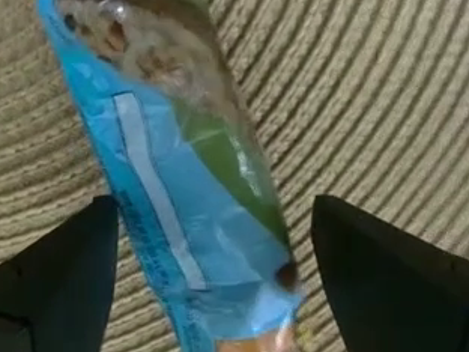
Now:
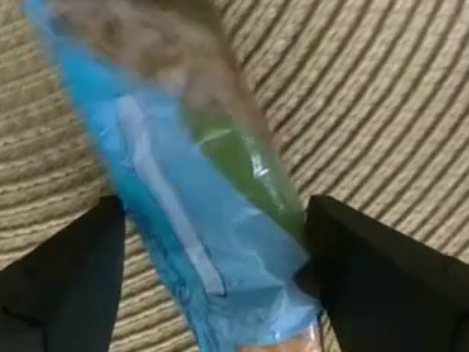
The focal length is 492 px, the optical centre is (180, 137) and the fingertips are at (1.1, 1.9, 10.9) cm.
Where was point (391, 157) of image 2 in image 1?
[363, 153]
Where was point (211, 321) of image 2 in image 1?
[192, 316]
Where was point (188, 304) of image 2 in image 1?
[170, 300]
